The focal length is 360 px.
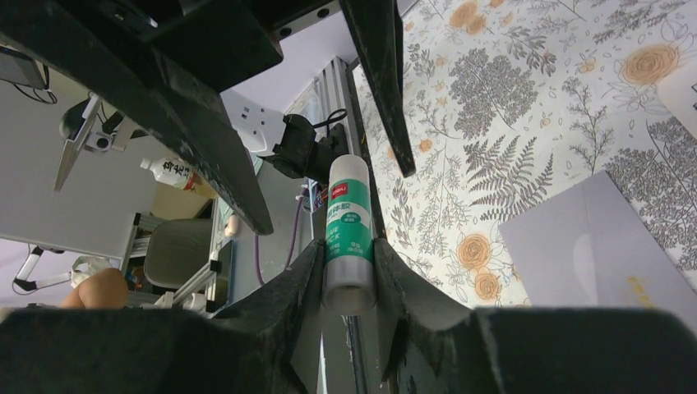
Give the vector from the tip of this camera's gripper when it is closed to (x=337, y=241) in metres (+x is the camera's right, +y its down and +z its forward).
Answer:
(-0.005, -0.003, -0.016)

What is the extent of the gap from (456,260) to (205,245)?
1.484 meters

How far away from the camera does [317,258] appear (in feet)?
0.394

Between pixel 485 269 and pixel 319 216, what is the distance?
331 millimetres

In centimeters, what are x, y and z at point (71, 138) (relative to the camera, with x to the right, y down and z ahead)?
(-53.5, -12.0, 67.2)

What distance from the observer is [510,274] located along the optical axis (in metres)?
0.355

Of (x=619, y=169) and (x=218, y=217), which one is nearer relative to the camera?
(x=619, y=169)

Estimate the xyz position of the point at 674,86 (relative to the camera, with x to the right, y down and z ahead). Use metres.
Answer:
(0.276, -0.098, 0.302)

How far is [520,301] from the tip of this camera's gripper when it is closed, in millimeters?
262

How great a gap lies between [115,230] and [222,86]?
7.802 ft

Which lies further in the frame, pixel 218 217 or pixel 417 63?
pixel 218 217

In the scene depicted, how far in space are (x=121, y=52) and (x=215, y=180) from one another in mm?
53

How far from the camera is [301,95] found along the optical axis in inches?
33.99

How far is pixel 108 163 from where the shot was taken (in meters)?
2.120

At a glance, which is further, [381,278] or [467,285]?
[467,285]

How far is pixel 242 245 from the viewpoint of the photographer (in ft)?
2.770

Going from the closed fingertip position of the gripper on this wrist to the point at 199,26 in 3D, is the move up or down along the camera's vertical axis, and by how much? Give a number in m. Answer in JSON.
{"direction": "up", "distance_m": 0.086}

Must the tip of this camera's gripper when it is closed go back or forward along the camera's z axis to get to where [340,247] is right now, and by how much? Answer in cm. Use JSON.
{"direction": "back", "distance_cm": 1.9}

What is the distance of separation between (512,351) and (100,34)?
0.137m

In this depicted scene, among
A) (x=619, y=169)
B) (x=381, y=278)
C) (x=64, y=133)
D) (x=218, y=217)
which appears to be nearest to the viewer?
(x=381, y=278)

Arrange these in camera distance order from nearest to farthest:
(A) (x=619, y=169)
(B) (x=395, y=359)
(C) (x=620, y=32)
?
(B) (x=395, y=359)
(A) (x=619, y=169)
(C) (x=620, y=32)

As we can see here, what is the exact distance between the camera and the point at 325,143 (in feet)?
2.214

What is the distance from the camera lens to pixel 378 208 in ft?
1.748

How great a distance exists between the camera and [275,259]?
0.707m

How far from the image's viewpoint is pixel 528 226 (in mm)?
356

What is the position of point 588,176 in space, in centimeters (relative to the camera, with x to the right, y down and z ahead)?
(22.2, -2.3, 33.0)

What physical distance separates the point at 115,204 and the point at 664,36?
2.497 meters
